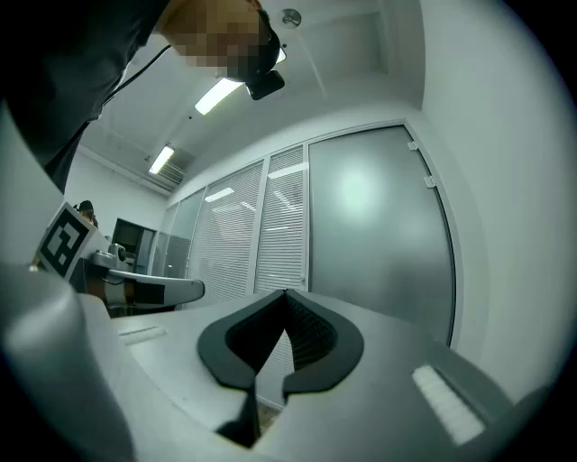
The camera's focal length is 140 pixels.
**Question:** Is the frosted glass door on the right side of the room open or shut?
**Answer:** The frosted glass door is shut.

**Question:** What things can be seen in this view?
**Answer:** Gripper jaws, a black-and-white square marker, a frosted glass door, blinds, lights, people

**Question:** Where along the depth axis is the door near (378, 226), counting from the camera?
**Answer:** 70.4 centimeters

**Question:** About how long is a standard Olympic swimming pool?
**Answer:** An Olympic swimming pool is 50 metres long.

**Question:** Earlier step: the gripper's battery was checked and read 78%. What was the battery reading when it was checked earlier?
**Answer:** 78%

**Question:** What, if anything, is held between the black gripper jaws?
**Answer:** The gripper isn't holding anything.

